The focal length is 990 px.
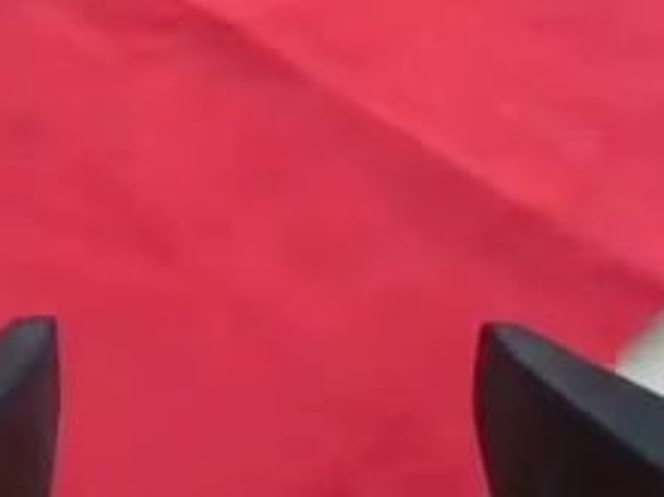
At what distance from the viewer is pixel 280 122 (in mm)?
201

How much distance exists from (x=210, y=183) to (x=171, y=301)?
1.08 inches

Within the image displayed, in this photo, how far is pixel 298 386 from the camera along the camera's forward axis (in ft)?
0.555

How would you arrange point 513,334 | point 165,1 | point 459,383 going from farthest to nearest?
point 165,1, point 459,383, point 513,334

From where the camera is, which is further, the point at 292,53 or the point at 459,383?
the point at 292,53

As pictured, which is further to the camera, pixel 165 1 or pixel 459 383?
pixel 165 1

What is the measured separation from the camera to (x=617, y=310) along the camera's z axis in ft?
0.585

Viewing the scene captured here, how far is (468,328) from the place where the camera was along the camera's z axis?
176 mm

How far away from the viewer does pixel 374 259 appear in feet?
0.602

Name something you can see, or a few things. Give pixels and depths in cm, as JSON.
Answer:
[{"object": "napkin", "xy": [116, 156], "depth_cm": 19.6}]

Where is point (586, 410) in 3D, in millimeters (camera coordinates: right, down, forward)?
(21, 13, 87)

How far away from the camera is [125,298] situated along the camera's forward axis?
17.8 cm

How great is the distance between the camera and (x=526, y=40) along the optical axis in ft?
0.702

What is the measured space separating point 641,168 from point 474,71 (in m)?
0.038

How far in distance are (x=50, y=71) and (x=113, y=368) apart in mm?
75

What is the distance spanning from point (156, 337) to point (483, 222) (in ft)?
0.209

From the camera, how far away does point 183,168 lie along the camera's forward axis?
0.639 ft

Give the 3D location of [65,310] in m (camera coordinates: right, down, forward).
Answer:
(-0.049, 0.011, 0.176)
